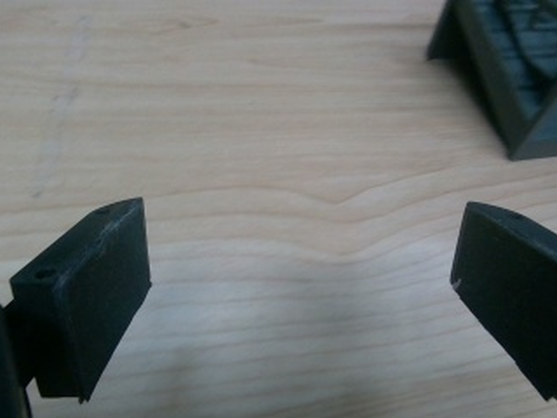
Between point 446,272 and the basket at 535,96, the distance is 103 mm.
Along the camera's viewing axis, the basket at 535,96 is 180 mm out.
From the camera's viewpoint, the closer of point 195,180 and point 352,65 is point 195,180.
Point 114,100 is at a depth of 189 mm.
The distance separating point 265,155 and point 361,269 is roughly 68 mm.
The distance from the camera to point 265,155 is 174 mm.
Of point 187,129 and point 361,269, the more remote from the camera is point 187,129.
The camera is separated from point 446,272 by 144 mm.
